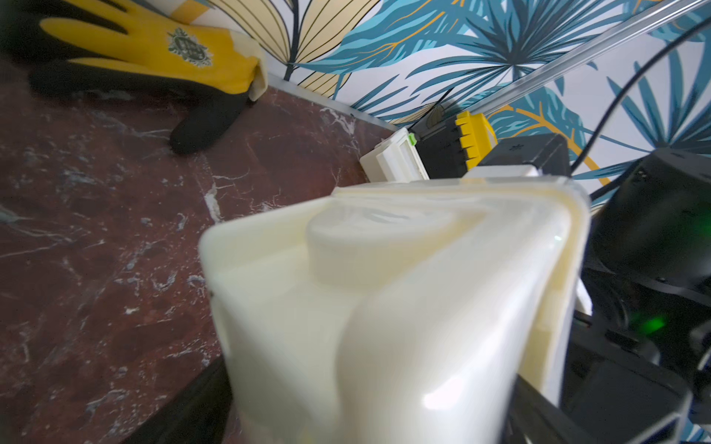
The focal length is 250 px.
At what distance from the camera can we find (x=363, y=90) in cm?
50.0

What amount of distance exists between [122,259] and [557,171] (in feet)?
0.937

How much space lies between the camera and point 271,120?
13.42 inches

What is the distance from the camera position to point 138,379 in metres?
0.185

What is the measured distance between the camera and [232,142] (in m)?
0.288

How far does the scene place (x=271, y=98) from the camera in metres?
0.351

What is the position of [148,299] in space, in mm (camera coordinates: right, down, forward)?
(-166, 59, 200)

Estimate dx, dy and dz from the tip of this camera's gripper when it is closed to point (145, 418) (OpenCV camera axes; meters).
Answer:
(-0.154, 0.086, 0.088)

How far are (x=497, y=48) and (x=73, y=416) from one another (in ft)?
2.402

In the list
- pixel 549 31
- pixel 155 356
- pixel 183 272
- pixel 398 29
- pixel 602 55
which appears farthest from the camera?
pixel 602 55

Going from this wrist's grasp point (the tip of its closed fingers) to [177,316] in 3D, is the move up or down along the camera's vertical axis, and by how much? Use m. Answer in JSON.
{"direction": "down", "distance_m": 0.025}

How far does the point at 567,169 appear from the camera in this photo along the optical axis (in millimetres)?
108

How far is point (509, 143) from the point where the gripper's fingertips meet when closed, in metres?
0.114

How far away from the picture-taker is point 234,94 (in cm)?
26.4

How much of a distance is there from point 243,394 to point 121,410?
181mm

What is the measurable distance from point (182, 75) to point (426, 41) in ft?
1.236

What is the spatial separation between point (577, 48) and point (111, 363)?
940 millimetres

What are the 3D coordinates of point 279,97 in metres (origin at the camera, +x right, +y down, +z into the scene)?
(-0.109, -0.168, 0.360)

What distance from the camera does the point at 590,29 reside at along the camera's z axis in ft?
1.740

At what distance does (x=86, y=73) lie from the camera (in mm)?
187

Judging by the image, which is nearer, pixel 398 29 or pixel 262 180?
pixel 262 180

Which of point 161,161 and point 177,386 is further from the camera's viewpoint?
point 161,161

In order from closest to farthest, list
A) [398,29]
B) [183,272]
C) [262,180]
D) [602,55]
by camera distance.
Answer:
[183,272], [262,180], [398,29], [602,55]

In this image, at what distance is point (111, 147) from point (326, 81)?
1.086ft

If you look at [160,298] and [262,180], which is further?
[262,180]

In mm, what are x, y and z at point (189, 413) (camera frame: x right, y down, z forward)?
(-45, 49, 67)

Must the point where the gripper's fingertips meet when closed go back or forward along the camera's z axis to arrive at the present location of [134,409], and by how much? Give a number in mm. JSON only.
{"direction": "forward", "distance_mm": 85}
